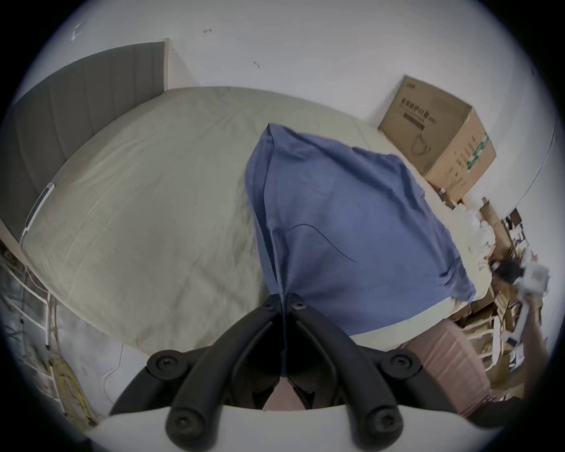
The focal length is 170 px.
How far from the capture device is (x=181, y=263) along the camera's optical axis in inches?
6.65

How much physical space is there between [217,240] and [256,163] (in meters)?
0.15

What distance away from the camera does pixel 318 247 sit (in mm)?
214

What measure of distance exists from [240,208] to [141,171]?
22.2cm

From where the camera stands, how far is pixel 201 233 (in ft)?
0.65

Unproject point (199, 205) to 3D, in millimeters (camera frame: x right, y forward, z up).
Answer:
(-119, 220, 31)

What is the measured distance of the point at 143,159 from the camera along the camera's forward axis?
25.0 centimetres

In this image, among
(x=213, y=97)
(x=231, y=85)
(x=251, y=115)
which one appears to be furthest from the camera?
(x=231, y=85)

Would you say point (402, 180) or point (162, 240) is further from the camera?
point (402, 180)

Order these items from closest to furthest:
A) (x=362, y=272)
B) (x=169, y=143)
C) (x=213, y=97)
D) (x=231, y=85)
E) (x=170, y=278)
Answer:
(x=170, y=278) → (x=362, y=272) → (x=169, y=143) → (x=213, y=97) → (x=231, y=85)

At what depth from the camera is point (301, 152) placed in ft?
1.04

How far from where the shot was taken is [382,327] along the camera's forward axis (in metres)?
0.17

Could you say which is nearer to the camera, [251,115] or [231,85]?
[251,115]

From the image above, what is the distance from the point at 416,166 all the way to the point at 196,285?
1033mm

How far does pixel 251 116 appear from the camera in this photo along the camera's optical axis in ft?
1.49

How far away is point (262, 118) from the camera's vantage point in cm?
46.1

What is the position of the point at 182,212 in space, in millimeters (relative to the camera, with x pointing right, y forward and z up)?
(-140, 207, 20)

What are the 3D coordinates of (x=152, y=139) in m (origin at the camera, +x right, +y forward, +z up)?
(-0.326, 0.296, 0.219)

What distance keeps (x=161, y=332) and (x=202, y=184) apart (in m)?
0.22

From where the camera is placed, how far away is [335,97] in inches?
33.07

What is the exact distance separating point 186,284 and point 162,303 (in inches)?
1.42

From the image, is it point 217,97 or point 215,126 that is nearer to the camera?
point 215,126

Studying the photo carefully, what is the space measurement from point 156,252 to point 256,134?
354mm
